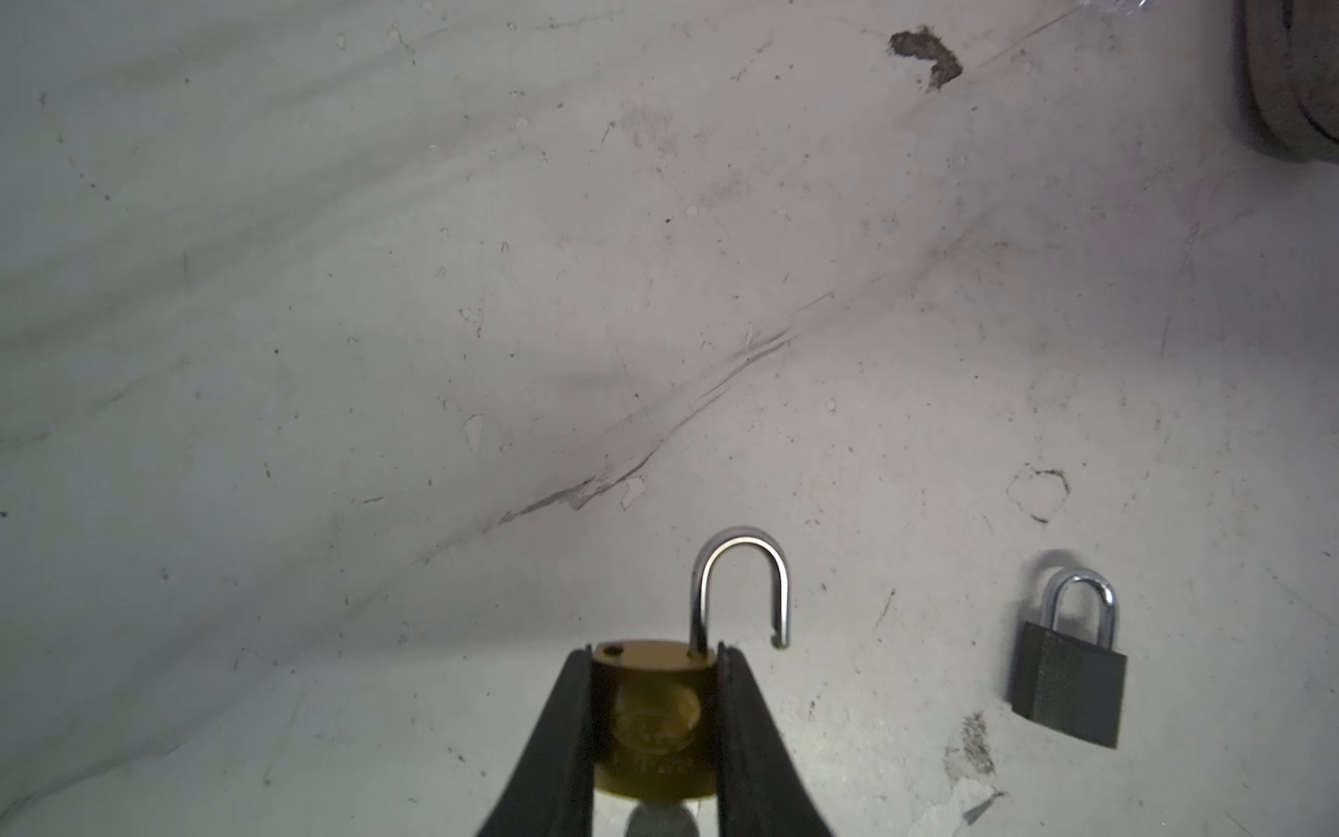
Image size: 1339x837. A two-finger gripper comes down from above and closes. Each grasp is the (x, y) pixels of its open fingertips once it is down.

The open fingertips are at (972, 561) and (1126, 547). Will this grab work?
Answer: No

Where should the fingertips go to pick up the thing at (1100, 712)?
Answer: [[993, 619], [1132, 668]]

